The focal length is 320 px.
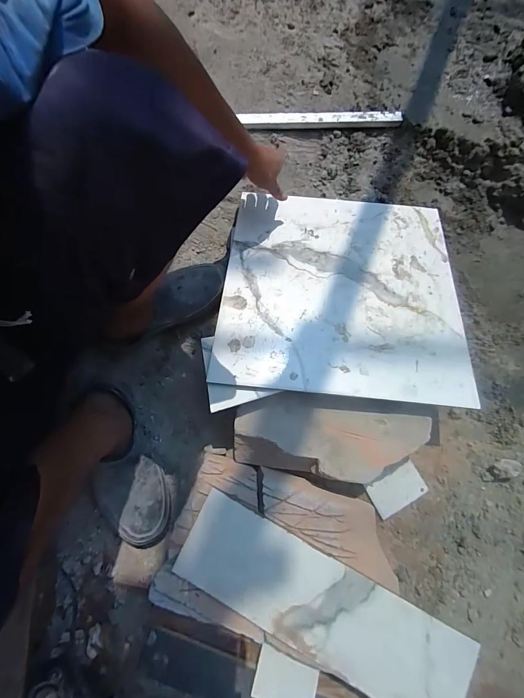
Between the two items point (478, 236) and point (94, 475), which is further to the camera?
point (478, 236)

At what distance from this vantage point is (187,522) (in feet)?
1.693

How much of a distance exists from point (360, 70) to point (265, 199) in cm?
40.1

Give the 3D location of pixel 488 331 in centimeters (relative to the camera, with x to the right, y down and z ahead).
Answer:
(42.8, -3.8, 59.8)

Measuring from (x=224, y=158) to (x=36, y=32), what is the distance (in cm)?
12.8

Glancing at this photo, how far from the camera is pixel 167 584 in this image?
50.3cm

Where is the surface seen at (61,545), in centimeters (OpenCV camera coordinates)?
(-32.0, 30.7, 57.0)

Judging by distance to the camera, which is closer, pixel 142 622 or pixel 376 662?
pixel 376 662

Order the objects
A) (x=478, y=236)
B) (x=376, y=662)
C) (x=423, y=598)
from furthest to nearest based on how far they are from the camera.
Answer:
(x=478, y=236), (x=423, y=598), (x=376, y=662)

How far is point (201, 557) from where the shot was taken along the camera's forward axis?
50.7 centimetres

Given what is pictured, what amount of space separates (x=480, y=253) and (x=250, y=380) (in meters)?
0.528

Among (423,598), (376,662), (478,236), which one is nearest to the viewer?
(376,662)

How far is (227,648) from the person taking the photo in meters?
0.560

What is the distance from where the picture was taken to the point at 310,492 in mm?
512

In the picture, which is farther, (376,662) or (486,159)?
(486,159)

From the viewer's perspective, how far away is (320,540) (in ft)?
1.632

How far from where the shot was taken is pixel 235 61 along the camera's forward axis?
64.6 centimetres

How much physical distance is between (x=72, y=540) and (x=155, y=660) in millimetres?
213

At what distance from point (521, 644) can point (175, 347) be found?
0.733 m

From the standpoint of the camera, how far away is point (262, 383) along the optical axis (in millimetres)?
489

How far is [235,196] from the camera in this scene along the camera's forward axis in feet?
2.082

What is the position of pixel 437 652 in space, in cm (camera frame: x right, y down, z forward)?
(22.9, 38.6, 46.8)

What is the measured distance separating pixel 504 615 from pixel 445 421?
0.994 feet
